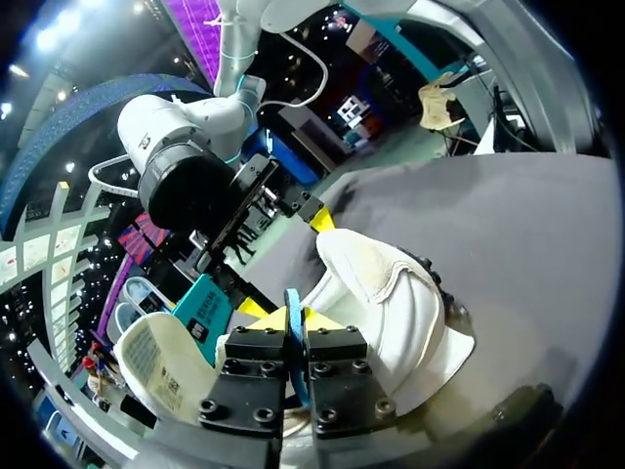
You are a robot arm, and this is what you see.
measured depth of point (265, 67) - 4.38 m
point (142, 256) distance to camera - 5.05 m
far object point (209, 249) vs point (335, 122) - point (335, 122)
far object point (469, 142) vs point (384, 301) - point (469, 142)
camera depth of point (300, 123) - 5.50 m
